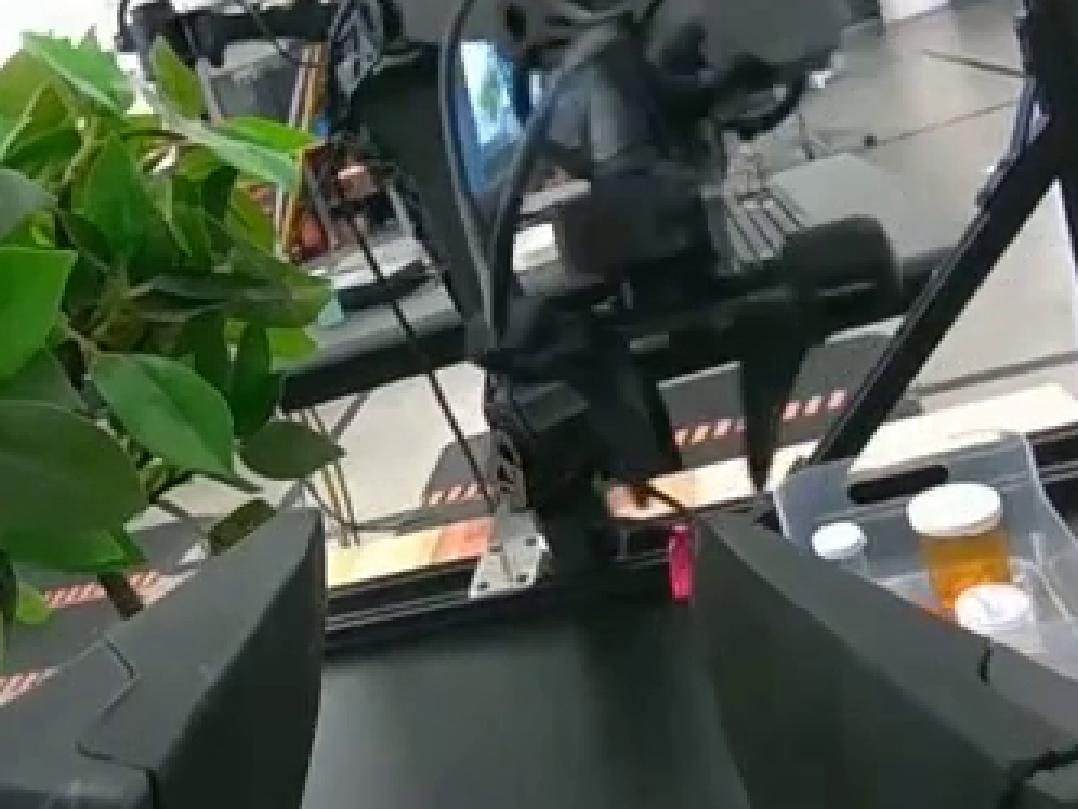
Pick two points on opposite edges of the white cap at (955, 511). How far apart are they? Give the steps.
True size ≈ 4.7 cm
Edge pixels: (907, 511), (1001, 511)
Size in pixels = 1001 - 907 = 94 px
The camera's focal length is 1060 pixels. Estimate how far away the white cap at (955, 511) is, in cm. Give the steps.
Depth = focal length * true size / size in pixels = 1060 * 4.7 / 94 = 53.0 cm
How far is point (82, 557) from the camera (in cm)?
24.9
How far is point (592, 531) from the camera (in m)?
0.737
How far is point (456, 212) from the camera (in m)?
0.722
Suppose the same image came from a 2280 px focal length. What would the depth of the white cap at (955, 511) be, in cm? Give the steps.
Depth = focal length * true size / size in pixels = 2280 * 4.7 / 94 = 114.0 cm
